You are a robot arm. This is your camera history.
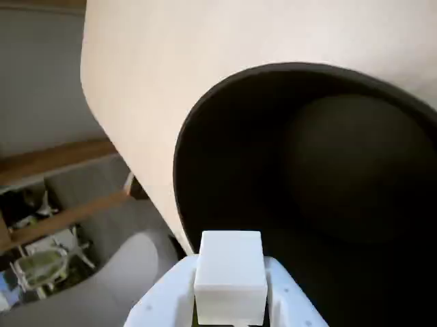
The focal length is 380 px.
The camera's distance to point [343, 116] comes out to twenty-one centimetres.
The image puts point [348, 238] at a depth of twenty-three centimetres.
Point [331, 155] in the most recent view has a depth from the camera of twenty-two centimetres.
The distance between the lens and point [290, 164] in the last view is twenty-four centimetres.
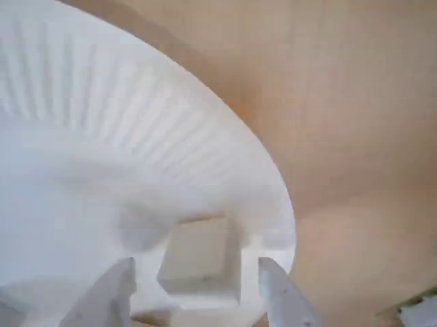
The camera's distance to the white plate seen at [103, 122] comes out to ten centimetres.
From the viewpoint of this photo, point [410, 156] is twelve centimetres away.
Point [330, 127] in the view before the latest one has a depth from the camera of twenty-two centimetres.
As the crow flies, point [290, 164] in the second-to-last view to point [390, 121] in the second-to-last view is eight centimetres.
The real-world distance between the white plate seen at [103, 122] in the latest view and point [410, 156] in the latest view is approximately ten centimetres.
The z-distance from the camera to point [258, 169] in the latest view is eleven centimetres.
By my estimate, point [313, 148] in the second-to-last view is twenty-three centimetres from the camera.
